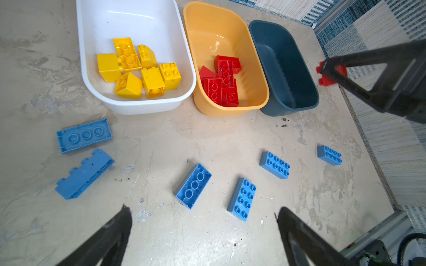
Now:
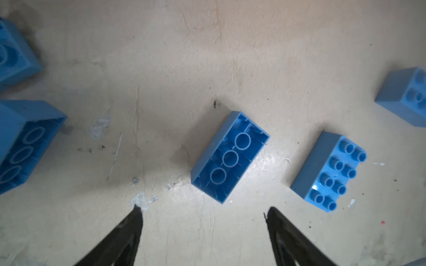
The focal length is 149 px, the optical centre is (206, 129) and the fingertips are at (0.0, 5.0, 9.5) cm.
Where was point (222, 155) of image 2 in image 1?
[191, 183]
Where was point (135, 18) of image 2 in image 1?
[156, 123]
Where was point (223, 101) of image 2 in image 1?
[191, 160]
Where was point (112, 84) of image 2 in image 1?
[141, 148]
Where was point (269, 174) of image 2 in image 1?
[215, 200]
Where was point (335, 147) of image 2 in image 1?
[242, 183]
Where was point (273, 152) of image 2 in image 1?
[216, 187]
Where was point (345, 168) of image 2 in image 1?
[248, 193]
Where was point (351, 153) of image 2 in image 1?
[249, 186]
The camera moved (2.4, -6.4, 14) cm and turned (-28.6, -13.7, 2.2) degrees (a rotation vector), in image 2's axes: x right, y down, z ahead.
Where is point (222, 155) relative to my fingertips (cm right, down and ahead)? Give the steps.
In image 1: (191, 183)
Lens distortion: small, but non-square pixels can throw off triangulation
Depth ≈ 11.5 cm
Right of the camera = (x - centre x) * depth / focal length = (222 - 206) * 11.5 / 149 = 1.2 cm
Down from the camera = (y - centre y) * depth / focal length = (155 - 129) * 11.5 / 149 = 2.0 cm
From the fingertips = (right, down, depth) - fingertips = (1.2, 2.0, 11.5) - (0.0, 5.0, 9.5) = (1.2, -3.0, 2.0) cm
Between the fingers? no
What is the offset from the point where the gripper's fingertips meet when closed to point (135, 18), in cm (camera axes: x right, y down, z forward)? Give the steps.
In image 1: (156, 123)
Lens distortion: small
Without the rotation = (156, 123) rotated by (28.6, 13.7, -2.2) degrees = (188, 44)
Disparity in x = 188 - 135 = 53 px
Pixels from centre = 188 - 206 = -18 px
Depth = (focal length * move right - pixels from centre * move ahead) / disparity = (149 * 2.4 - (-18) * 14) / 53 = (357.6 - (-252)) / 53 = 609.6 / 53 = 11.5 cm
Right of the camera ≈ -5.5 cm
Down from the camera ≈ -8.1 cm
From the fingertips = (right, down, depth) - fingertips = (-5.5, -8.1, 11.5) - (0.0, 5.0, 9.5) = (-5.5, -13.1, 2.0) cm
Between the fingers? no
